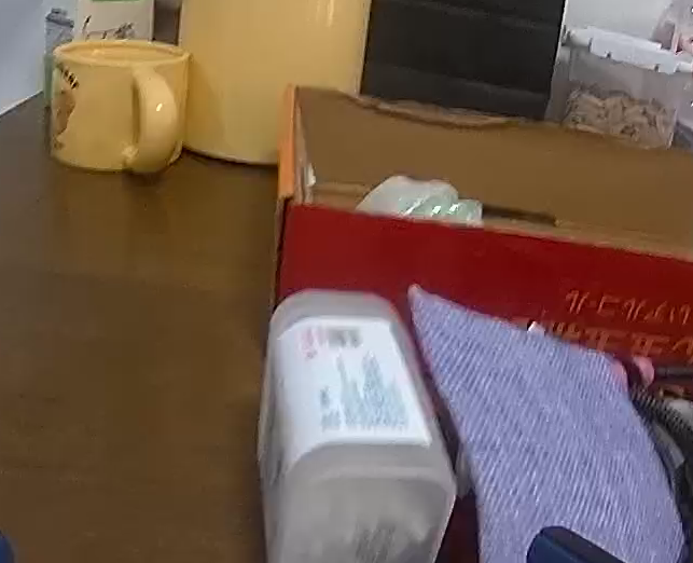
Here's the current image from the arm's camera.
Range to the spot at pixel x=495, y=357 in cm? Roughly 24.0 cm from the viewpoint.
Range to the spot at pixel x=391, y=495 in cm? Roughly 18.5 cm from the viewpoint.
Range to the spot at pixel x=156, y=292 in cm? Roughly 37.4 cm from the viewpoint.
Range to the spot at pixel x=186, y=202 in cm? Roughly 48.6 cm from the viewpoint.
